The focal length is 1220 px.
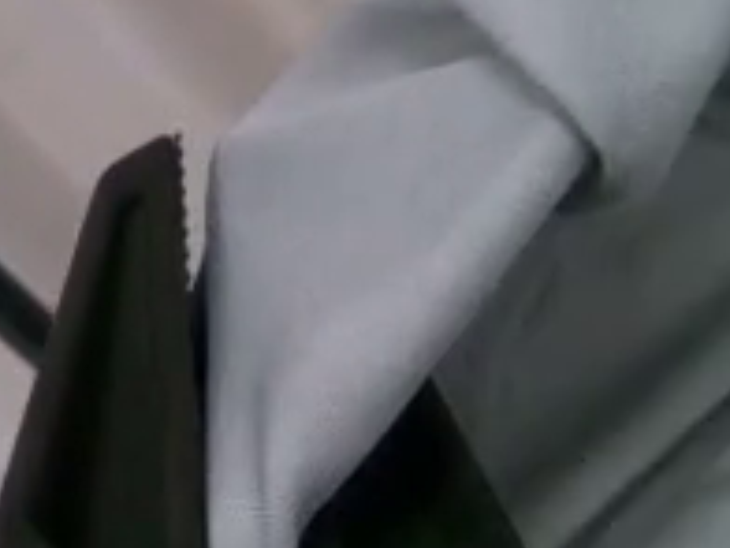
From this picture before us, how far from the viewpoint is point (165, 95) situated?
1100 mm

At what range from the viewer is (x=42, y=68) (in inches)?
41.44

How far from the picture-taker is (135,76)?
108.1cm

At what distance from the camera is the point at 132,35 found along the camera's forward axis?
1054 mm

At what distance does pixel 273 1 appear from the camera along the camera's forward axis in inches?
42.43
